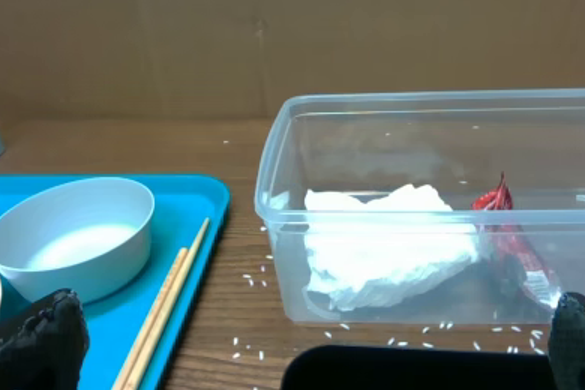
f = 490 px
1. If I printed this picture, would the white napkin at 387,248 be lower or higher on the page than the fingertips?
Higher.
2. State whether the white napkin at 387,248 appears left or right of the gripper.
right
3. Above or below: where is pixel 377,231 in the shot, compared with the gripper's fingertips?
Above.
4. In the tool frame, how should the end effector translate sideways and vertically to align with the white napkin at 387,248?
Right: 0.042 m / down: 0.109 m.
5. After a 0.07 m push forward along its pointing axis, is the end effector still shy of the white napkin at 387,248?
Yep.
